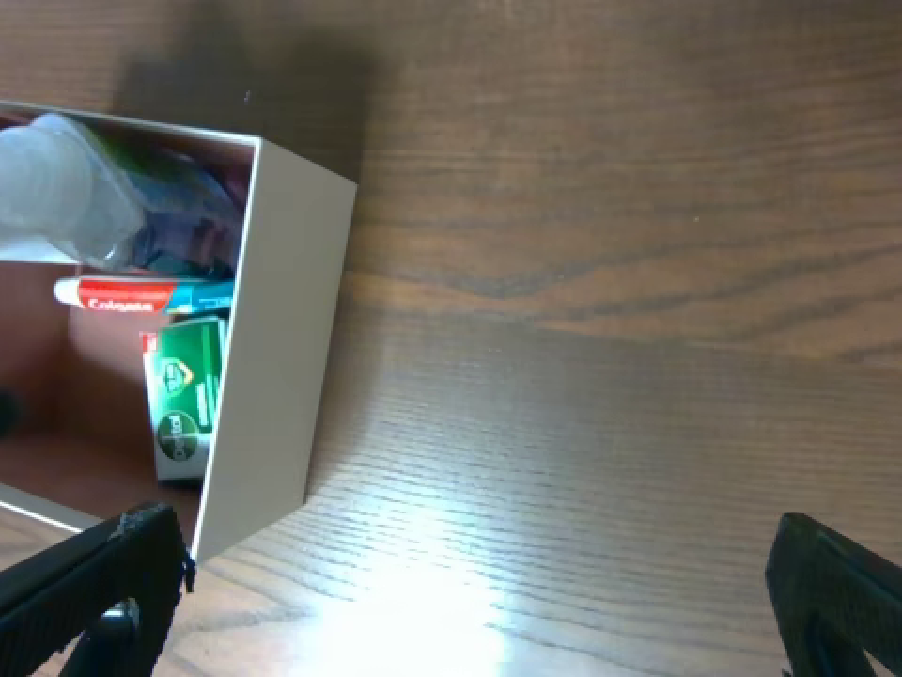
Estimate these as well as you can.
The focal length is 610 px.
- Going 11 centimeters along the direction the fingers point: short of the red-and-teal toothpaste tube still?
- yes
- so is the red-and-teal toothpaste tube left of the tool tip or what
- yes
